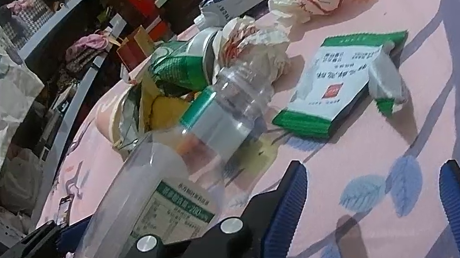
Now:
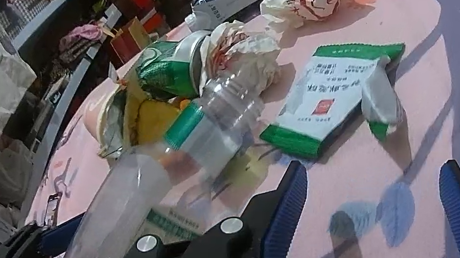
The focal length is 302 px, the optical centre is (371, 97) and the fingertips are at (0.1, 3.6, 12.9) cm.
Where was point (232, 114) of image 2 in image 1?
[244, 100]
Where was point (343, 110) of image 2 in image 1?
[351, 93]
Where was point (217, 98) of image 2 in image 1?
[230, 84]
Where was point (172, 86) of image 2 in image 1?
[185, 80]
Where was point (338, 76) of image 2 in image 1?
[345, 63]
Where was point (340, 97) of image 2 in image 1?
[348, 81]
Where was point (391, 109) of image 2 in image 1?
[397, 89]
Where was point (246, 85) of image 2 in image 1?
[257, 73]
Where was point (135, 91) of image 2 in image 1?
[149, 88]
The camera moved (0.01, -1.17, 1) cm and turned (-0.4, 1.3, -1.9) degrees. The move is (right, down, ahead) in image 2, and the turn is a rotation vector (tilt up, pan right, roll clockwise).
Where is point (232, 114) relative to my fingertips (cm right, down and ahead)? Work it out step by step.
In image 1: (244, 100)
Lens distortion: too large to triangulate
Estimated depth ≈ 16.1 cm
Right of the camera ≈ -8.1 cm
Down from the camera ≈ 1.0 cm
Offset = (right, down, depth) - fingertips = (-8.1, 1.0, 16.1) - (0.1, 3.6, 12.9) = (-8.2, -2.6, 3.2) cm
Between the fingers? no
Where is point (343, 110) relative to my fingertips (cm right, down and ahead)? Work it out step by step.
In image 1: (351, 93)
Lens distortion: small
Without the rotation = (351, 93) rotated by (0.4, -1.3, 1.9) degrees = (344, 90)
Shift in y = 90 - 110 = -20 px
Pixels from centre = 90 - 97 = -7 px
Depth = (focal length · move down - pixels from centre · move ahead) / shift = (302 · (-1.17) - (-7) · 1) / (-20) = (-353.34 - (-7)) / (-20) = -346.34 / (-20) = 17.3 cm
Right of the camera = (x - centre x) · depth / focal length = (343 - 371) · 17.3 / 302 = -1.6 cm
Down from the camera = (y - centre y) · depth / focal length = (110 - 97) · 17.3 / 302 = 0.7 cm
Offset = (right, down, depth) - fingertips = (-1.6, 0.7, 17.3) - (0.1, 3.6, 12.9) = (-1.7, -2.9, 4.4) cm
Between the fingers? no
